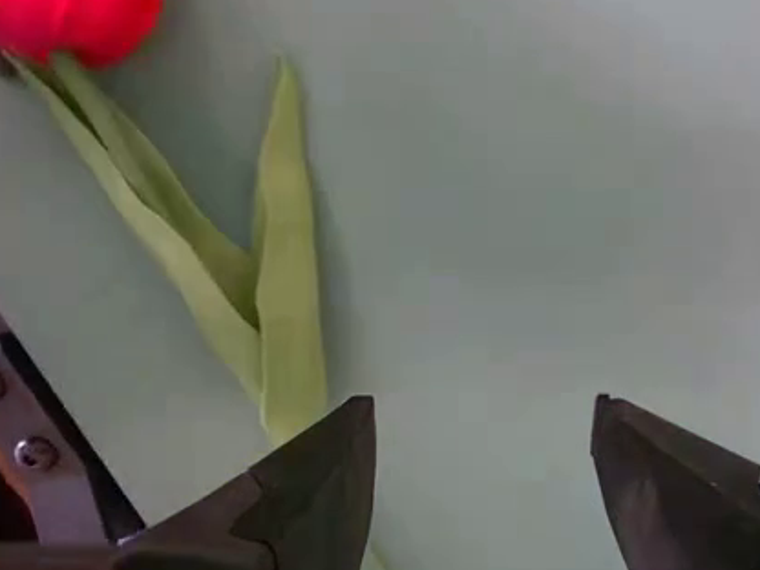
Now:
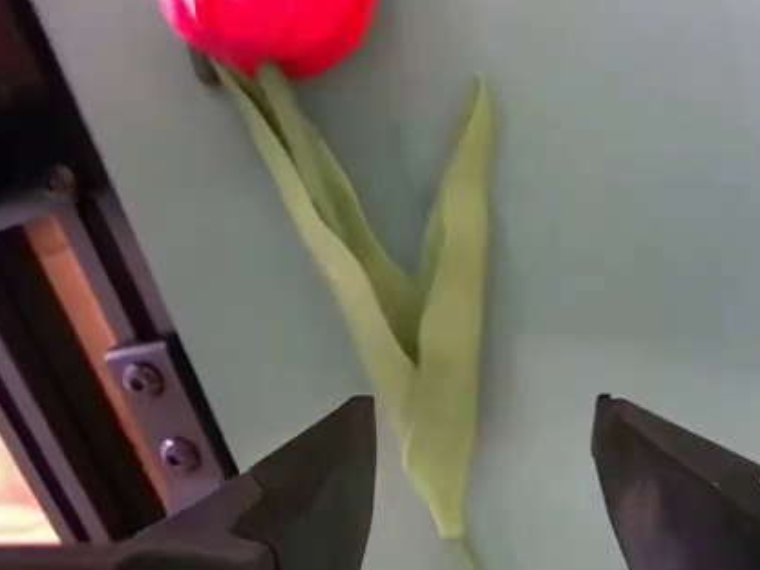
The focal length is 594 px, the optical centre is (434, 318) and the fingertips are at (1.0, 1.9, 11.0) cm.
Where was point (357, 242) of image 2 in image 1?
[183, 221]
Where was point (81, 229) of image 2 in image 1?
out of view
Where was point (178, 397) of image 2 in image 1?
[23, 396]
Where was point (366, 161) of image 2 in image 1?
[182, 143]
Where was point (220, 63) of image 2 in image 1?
[12, 55]
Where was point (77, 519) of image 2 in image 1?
out of view
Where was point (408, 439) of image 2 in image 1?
[263, 405]
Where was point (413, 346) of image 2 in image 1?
[253, 314]
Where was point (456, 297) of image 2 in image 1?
[289, 266]
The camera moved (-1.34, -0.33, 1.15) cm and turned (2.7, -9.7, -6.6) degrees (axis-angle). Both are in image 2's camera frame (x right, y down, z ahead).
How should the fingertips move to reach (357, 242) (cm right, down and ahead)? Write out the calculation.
Match in image 1: (183, 221)
Lens distortion: small
Corrected for the turn = (183, 221) rotated by (-2.7, 9.7, 6.6) degrees = (306, 233)
Shift in x = 306 - 357 = -51 px
Pixels from centre = 306 - 434 = -128 px
Depth = (focal length · move right - pixels from centre · move ahead) / shift = (594 · (-1.34) - (-128) · 1.15) / (-51) = (-795.96 - (-147.2)) / (-51) = -648.76 / (-51) = 12.7 cm
Right of the camera = (x - centre x) · depth / focal length = (357 - 434) · 12.7 / 594 = -1.6 cm
Down from the camera = (y - centre y) · depth / focal length = (242 - 318) · 12.7 / 594 = -1.6 cm
Offset = (right, down, depth) - fingertips = (-1.6, -1.6, 12.7) - (1.0, 1.9, 11.0) = (-2.6, -3.5, 1.7) cm
Would the fingertips close on that exact spot? no
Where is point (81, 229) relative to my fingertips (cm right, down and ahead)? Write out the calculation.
Match in image 1: out of view, so can't triangulate
Depth ≈ 13.3 cm
Right of the camera = (x - centre x) · depth / focal length = (81 - 434) · 13.3 / 594 = -7.9 cm
Down from the camera = (y - centre y) · depth / focal length = (229 - 318) · 13.3 / 594 = -2.0 cm
Offset = (right, down, depth) - fingertips = (-7.9, -2.0, 13.3) - (1.0, 1.9, 11.0) = (-8.9, -3.9, 2.3) cm
Would the fingertips close on that exact spot? no
